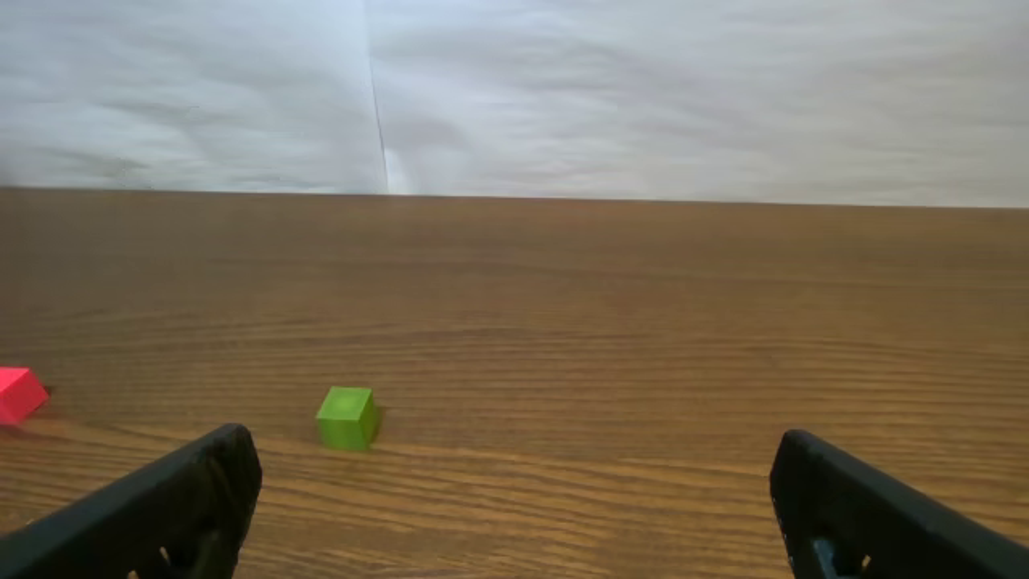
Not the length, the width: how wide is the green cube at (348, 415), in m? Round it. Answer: 0.04 metres.
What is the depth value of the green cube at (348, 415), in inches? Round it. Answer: 12 inches.
